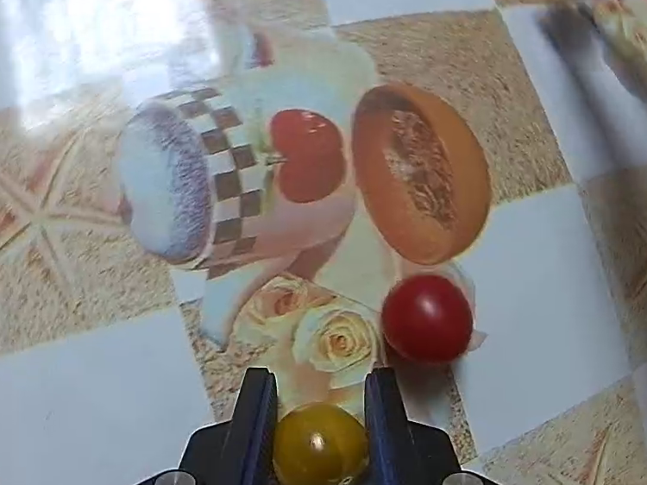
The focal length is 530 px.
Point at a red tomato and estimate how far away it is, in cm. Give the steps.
Location: (428, 321)
Endpoints: (381, 318), (472, 318)
Span in the image = 472 - 381 = 91 px
Physical span ≈ 2.2 cm
Distance from the camera = focal length · physical span / span in the image = 530 · 2.2 / 91 = 12.8 cm
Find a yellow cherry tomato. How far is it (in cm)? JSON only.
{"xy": [317, 442], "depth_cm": 10.7}
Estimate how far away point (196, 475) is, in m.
0.080
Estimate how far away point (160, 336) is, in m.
0.126
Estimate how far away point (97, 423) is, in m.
0.119
